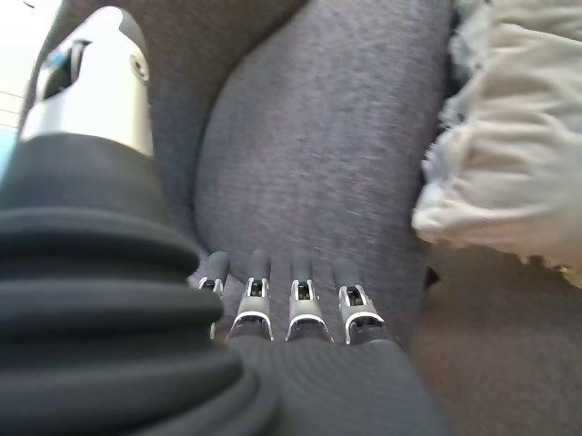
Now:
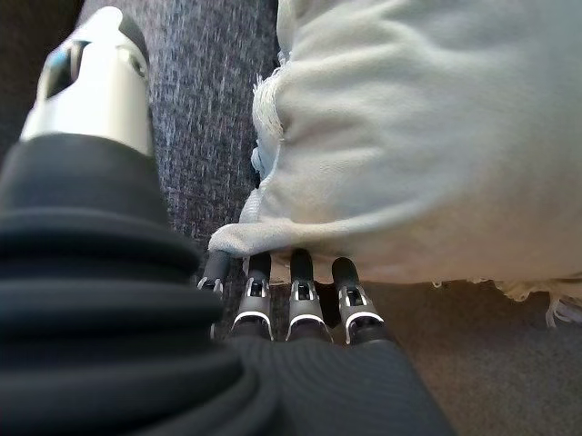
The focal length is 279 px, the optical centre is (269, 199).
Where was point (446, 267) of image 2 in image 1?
[530, 236]
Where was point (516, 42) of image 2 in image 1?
out of view
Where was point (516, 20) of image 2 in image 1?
out of view
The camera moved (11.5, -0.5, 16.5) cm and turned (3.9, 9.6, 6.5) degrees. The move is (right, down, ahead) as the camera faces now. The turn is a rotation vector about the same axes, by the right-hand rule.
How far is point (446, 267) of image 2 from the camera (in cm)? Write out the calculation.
Match in image 1: (530, 236)
Lens distortion: small
Without the rotation = (530, 236) rotated by (-3.9, -9.6, -6.5) degrees = (458, 226)
Parallax in y = 226 - 267 = -41 px
Pixels from centre = 226 - 199 = 27 px
Depth = (focal length * move down - pixels from centre * move ahead) / parallax = (279 * (-0.5) - 27 * 16.5) / (-41) = (-139.5 - 445.5) / (-41) = -585 / (-41) = 14.3 cm
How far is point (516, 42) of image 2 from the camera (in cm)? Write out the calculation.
Match in image 1: out of view, so can't triangulate
Estimated depth ≈ 12.4 cm
